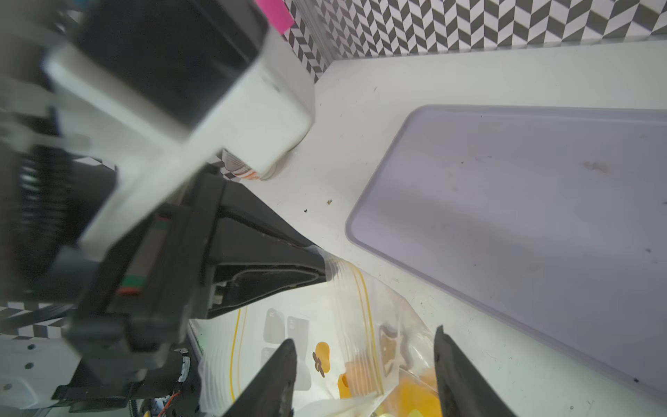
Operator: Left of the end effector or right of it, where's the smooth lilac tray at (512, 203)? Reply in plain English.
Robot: To bring the tool in line with the smooth lilac tray at (512, 203), nudge it right.
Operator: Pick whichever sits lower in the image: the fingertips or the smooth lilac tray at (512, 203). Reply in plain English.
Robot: The fingertips are lower in the image.
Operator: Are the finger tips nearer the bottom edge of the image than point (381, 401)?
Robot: No.
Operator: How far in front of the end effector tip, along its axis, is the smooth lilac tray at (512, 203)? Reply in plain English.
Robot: In the pointing direction, the distance still to close between the jaws and the smooth lilac tray at (512, 203) is 19.9 cm.
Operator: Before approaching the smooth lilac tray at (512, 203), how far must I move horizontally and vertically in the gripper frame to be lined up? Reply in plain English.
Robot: To center the smooth lilac tray at (512, 203) on the tool axis, the gripper moves 20.3 cm to the right and 2.7 cm down.
